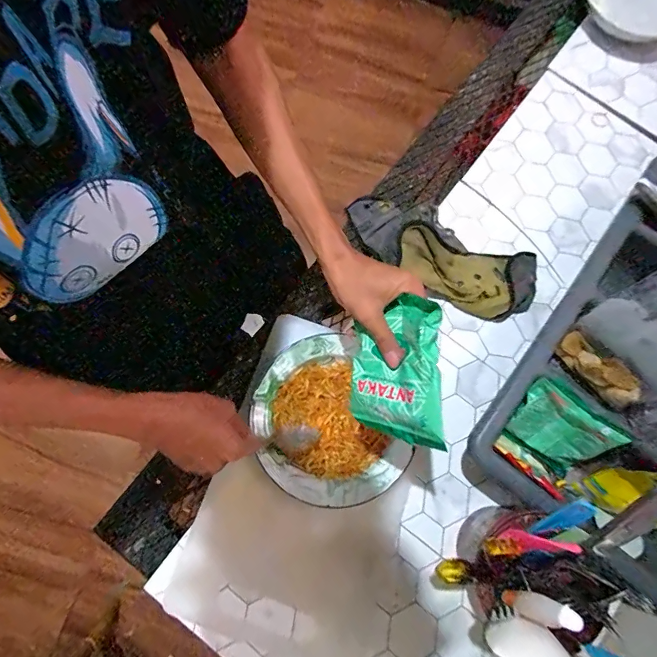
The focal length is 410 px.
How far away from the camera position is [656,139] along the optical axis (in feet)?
2.264

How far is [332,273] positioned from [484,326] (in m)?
0.306

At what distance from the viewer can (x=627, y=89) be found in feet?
2.292

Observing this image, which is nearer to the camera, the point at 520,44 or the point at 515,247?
the point at 515,247

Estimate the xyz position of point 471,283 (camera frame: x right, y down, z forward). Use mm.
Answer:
(200, -63, 570)

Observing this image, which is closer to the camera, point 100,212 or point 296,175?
point 100,212

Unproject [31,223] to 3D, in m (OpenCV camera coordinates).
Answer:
(-0.184, -0.065, 0.253)

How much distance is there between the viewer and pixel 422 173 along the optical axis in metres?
0.679

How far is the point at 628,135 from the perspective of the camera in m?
0.696

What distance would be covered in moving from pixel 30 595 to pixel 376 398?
4.189 feet

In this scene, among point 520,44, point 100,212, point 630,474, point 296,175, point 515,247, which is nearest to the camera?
point 100,212

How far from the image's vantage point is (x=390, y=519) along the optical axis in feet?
1.762

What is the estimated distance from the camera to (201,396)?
0.412m

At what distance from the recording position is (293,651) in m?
0.492

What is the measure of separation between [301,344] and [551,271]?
0.400m

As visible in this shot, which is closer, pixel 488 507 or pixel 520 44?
pixel 488 507

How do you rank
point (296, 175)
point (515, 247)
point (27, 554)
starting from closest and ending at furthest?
1. point (296, 175)
2. point (515, 247)
3. point (27, 554)

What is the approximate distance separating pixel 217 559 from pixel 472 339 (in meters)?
0.455

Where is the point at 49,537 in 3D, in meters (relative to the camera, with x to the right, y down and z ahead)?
(-0.851, 0.637, 1.245)

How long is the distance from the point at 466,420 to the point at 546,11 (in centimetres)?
76.9

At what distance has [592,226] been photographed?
641 mm

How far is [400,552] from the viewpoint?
52.9 cm

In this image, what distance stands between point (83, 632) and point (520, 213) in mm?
1409
